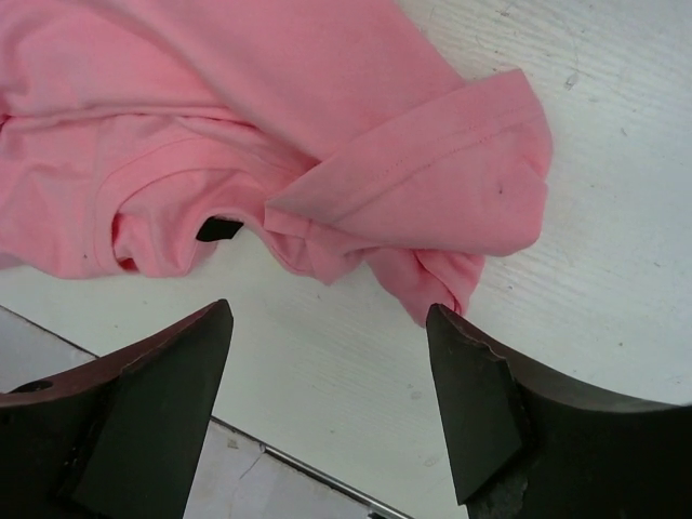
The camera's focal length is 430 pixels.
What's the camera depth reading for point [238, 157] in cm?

Its depth is about 21.8cm.

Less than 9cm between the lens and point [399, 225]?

no

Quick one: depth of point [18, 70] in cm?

About 21.4cm.

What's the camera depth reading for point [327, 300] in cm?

Point [327, 300] sits about 24.8cm away.

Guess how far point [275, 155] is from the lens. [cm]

20.8cm, roughly.

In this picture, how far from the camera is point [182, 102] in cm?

Estimated at 19.4cm.

